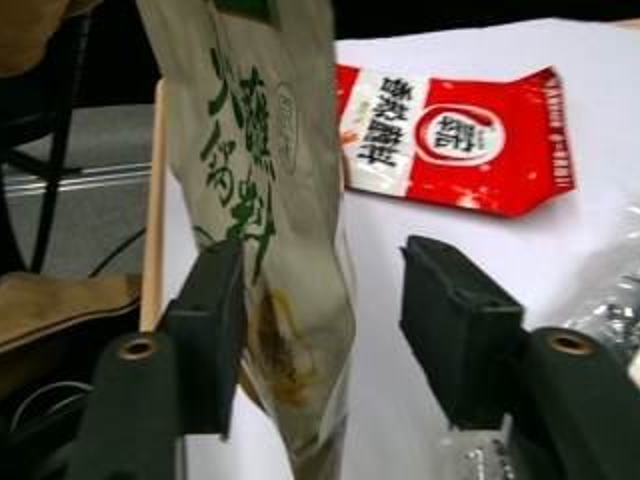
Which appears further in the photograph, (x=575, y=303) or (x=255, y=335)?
(x=575, y=303)

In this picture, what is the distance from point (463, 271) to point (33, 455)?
7.5 centimetres

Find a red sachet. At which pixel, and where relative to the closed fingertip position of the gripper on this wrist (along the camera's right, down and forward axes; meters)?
(453,141), offset (0.095, -0.078, 0.209)

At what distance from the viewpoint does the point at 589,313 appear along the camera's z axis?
0.733 feet

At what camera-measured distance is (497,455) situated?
178 millimetres

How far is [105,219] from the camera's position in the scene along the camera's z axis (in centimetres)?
114.8

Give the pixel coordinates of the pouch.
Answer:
(265, 151)

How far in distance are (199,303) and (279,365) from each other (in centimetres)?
4.3

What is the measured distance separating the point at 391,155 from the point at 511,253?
0.10 m

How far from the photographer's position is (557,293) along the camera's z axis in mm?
249

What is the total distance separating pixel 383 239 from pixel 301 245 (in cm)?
17.8

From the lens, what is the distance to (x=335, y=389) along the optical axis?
0.336 feet

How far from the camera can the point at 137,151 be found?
1308 mm

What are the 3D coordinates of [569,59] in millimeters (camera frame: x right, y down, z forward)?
(229, -167, 417)

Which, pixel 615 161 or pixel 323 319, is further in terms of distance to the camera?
pixel 615 161

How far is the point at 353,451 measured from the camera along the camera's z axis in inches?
7.60

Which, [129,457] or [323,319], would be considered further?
[323,319]

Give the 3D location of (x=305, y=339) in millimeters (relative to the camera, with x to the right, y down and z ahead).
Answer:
(-4, 23, 100)

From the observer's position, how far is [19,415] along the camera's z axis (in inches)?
9.67
